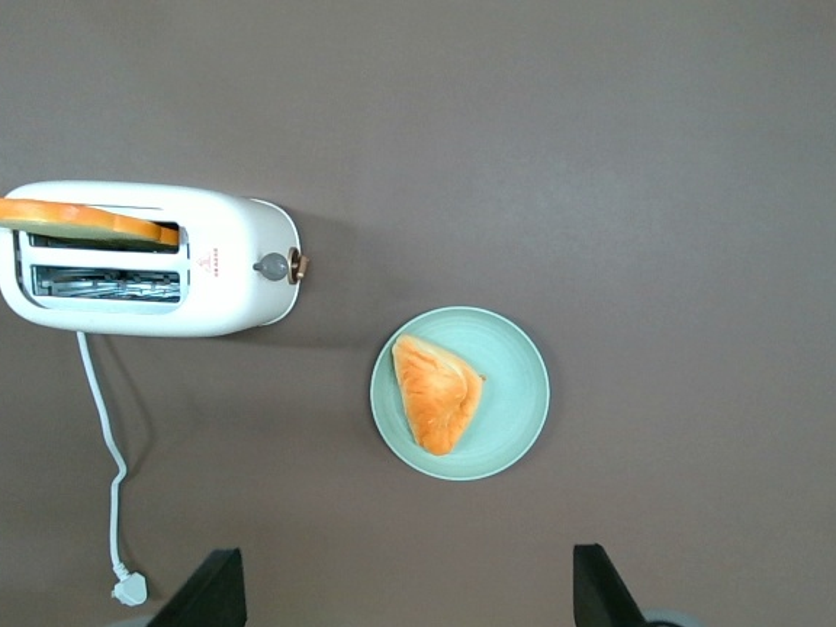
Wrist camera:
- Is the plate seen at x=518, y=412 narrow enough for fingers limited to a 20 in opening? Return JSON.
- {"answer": true}
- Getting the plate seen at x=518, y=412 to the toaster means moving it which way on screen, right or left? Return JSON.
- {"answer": "left"}
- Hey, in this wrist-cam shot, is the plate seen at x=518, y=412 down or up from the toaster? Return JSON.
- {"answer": "down"}
